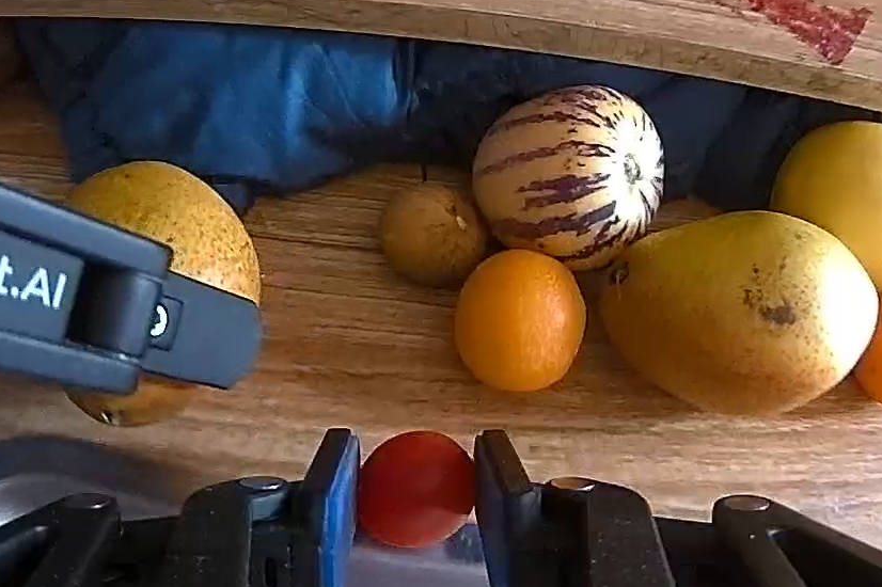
[request] Does the yellow grapefruit at pixel (866, 190) fail to be farther from the camera than the small round red tomato at pixel (415, 488)?
A: no
B: yes
[reply] A
[request] If you convert top-origin pixel y to y-up coordinates using y' = height - y, which has the smaller y', the small round red tomato at pixel (415, 488) or the bright orange mandarin at pixel (519, 320)?
A: the small round red tomato
B: the bright orange mandarin
[reply] A
[request] If the bright orange mandarin at pixel (519, 320) and the yellow grapefruit at pixel (866, 190) are sorted by x with reverse=True, which ends up last, the bright orange mandarin at pixel (519, 320) or the yellow grapefruit at pixel (866, 190)?
A: the yellow grapefruit
B: the bright orange mandarin
[reply] B
[request] If the yellow grapefruit at pixel (866, 190) were pushed directly toward the centre of the photo, which way would it move in the image, right or left?
A: right
B: left
[reply] B
